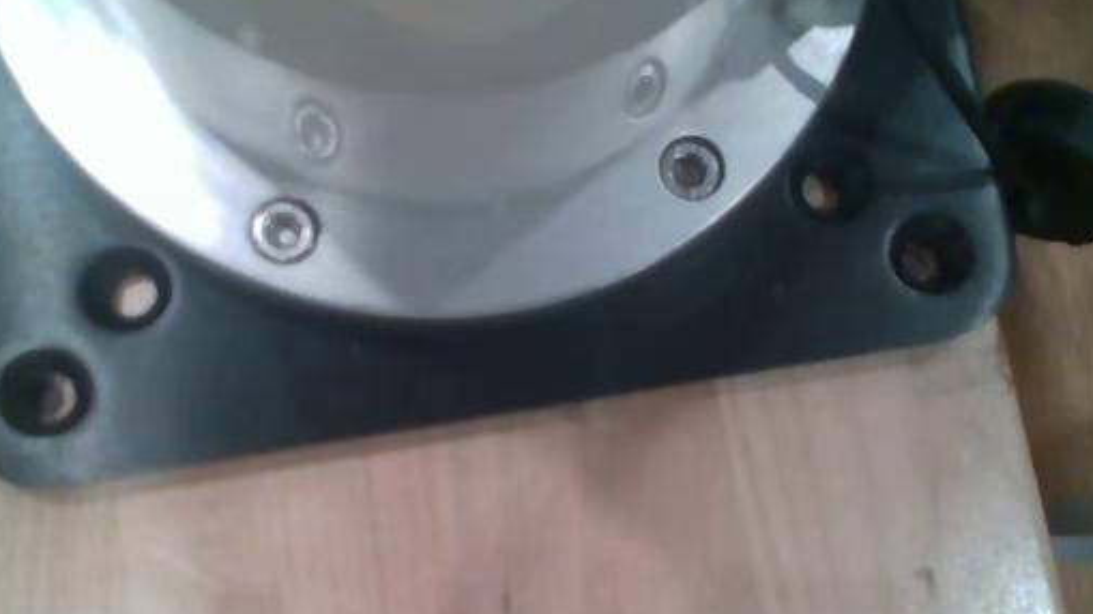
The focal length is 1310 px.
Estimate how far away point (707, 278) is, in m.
0.173
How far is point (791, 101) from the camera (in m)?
0.168
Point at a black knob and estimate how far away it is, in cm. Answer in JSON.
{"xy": [1064, 164], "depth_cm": 19.1}
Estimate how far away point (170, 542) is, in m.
0.179
